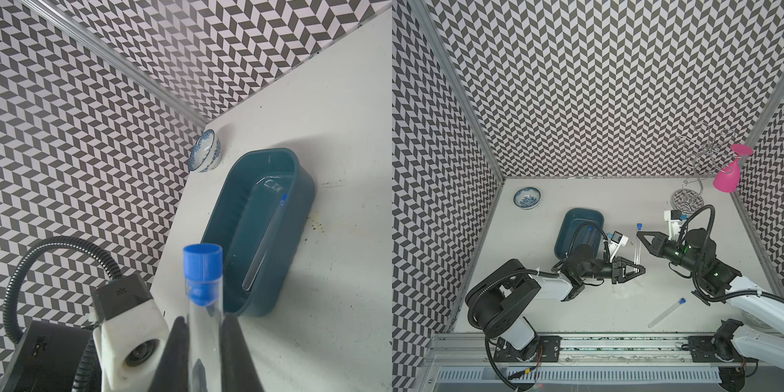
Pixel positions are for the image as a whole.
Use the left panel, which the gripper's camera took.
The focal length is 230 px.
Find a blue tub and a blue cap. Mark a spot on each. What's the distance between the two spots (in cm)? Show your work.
Blue tub: pixel (307, 185), depth ~ 31.6 cm
Blue cap: pixel (203, 261), depth ~ 8.1 cm
Gap in the image plane ~ 15.9 cm
Depth gap = 31.6 - 8.1 = 23.5 cm
Distance = sqrt(gap in the image plane**2 + depth gap**2) = sqrt(15.9**2 + 23.5**2) = 28.4 cm
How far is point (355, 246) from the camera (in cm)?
26.6
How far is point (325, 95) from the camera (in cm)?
39.1
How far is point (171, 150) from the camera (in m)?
0.79
